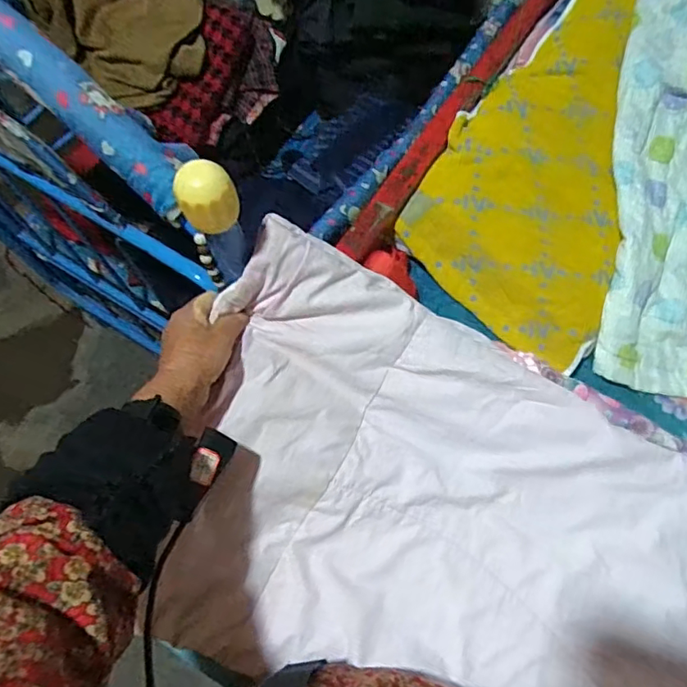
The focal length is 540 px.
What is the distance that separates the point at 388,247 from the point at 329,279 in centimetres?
17.6

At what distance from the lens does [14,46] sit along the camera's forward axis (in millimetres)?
437

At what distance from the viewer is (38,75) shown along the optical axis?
437 mm

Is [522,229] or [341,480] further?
[522,229]

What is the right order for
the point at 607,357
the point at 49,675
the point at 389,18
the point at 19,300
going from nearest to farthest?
the point at 49,675, the point at 607,357, the point at 389,18, the point at 19,300

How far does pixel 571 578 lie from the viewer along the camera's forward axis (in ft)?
1.66

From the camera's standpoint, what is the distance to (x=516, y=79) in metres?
0.72

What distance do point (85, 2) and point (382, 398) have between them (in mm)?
837

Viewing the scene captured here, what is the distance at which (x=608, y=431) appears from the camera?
542 mm

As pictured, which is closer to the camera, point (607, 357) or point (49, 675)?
point (49, 675)

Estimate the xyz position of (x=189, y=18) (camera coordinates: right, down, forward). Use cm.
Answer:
(-24.1, -51.5, 91.8)

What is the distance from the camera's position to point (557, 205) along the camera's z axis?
655 millimetres

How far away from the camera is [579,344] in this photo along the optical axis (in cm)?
62.4

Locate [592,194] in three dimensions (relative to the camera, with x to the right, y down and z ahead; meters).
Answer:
(0.310, -0.184, 0.661)

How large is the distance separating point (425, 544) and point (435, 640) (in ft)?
0.28

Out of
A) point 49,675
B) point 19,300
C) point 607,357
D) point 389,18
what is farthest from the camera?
point 19,300

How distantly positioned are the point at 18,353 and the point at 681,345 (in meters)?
1.40

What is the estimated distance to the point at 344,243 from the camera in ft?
2.02

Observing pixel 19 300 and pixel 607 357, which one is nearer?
pixel 607 357

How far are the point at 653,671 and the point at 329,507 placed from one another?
341mm

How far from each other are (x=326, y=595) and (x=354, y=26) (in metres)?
0.95

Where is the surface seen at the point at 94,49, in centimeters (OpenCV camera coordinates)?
(-40.2, -47.7, 95.2)

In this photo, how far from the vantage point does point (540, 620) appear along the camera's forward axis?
0.49 metres
